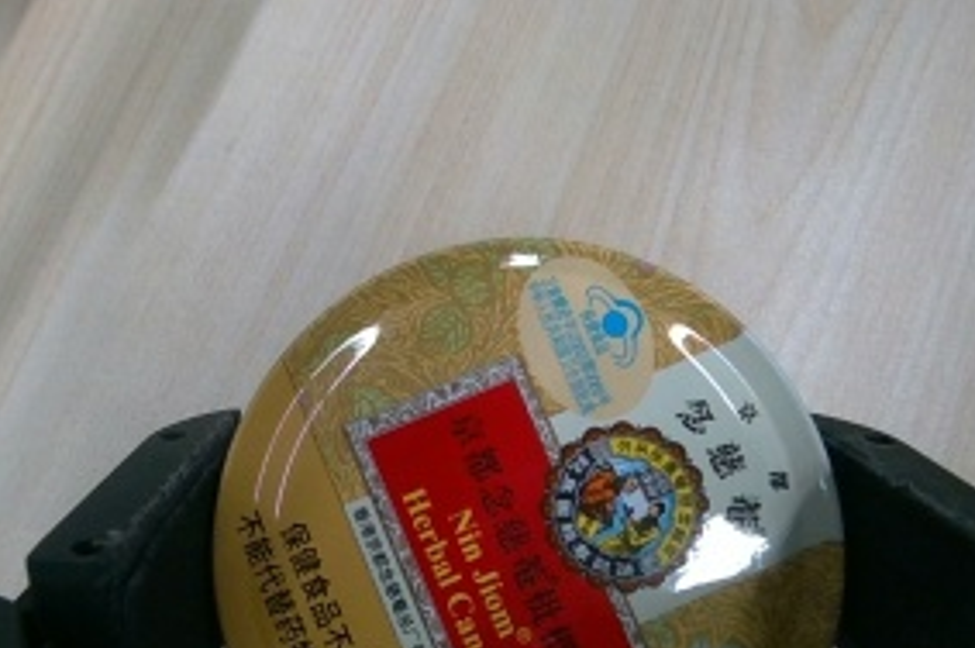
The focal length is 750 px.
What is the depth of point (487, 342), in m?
0.079
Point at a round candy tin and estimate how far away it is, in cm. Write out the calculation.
Location: (532, 553)
Edge pixels: (218, 529), (838, 529)
Apparent span = 838 - 218 = 620 px
Actual span ≈ 6.6 cm
Depth = focal length · actual span / apparent span = 750 · 6.6 / 620 = 8.0 cm
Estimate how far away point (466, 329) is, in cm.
7.9
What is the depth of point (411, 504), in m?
0.078
